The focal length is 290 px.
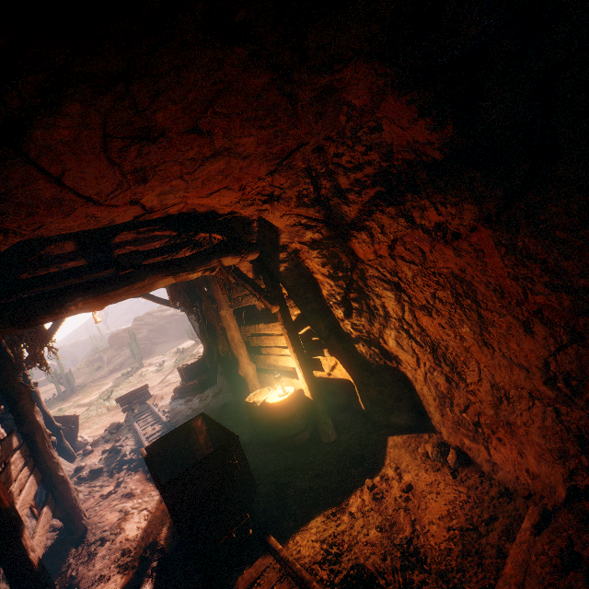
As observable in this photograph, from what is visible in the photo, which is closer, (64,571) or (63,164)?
(63,164)

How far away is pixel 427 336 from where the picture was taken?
12.8ft

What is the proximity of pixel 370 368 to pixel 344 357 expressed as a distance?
534 mm

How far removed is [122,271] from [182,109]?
9.18ft

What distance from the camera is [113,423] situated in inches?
443

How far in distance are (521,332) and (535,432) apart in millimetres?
1047

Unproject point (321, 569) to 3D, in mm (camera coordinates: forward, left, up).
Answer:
(3207, -296, -2992)

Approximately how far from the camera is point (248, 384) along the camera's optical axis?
7613 millimetres

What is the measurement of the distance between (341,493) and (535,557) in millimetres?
2229

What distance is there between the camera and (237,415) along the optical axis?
7.75 meters

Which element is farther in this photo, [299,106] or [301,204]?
[301,204]

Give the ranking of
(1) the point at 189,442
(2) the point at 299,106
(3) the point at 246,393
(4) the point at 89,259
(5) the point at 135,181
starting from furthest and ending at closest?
(3) the point at 246,393, (1) the point at 189,442, (4) the point at 89,259, (5) the point at 135,181, (2) the point at 299,106

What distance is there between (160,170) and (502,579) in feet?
15.6

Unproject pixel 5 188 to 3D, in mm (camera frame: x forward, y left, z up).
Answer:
(2002, 1968, 723)

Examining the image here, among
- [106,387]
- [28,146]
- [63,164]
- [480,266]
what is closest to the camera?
[28,146]

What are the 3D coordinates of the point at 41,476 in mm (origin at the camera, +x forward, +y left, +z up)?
(5219, 4477, -3221)

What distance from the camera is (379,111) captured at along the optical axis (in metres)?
2.77

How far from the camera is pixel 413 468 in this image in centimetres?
421

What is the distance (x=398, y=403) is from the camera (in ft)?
16.4

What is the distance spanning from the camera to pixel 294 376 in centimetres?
773

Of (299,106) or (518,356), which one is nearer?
(299,106)

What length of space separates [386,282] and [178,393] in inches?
398

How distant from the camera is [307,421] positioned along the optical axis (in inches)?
221
